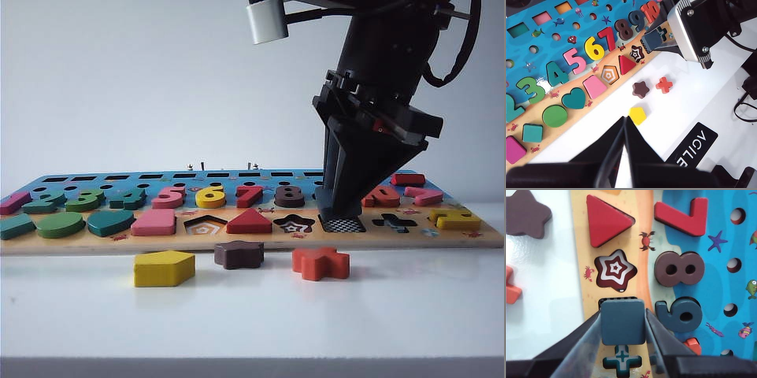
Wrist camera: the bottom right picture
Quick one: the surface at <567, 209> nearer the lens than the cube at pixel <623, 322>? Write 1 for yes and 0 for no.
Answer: 0
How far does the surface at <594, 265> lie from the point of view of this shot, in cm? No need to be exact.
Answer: Depth: 15 cm.
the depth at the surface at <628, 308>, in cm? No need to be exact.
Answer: The camera is 11 cm from the surface at <628, 308>.
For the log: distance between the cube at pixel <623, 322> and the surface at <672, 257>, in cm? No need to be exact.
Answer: Just about 7 cm.
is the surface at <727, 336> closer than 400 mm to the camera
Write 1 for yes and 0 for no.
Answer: 1
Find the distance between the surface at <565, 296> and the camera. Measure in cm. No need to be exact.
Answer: 15 cm.
